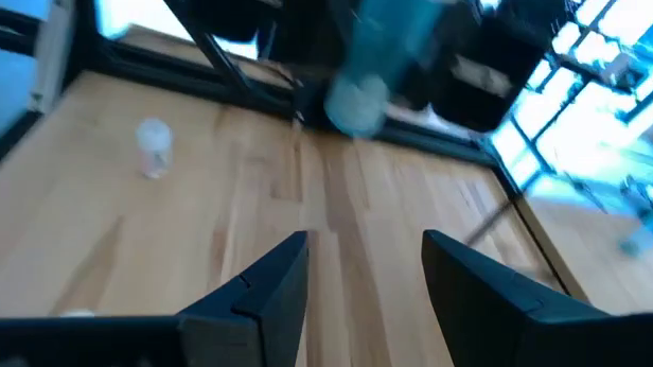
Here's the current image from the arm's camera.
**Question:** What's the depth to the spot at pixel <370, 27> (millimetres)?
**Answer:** 154

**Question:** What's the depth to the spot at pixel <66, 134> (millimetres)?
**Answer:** 405

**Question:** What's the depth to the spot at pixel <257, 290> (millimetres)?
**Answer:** 68

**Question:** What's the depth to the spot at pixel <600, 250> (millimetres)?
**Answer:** 342

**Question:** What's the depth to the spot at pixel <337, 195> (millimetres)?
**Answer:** 487

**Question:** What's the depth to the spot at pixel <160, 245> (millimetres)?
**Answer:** 347

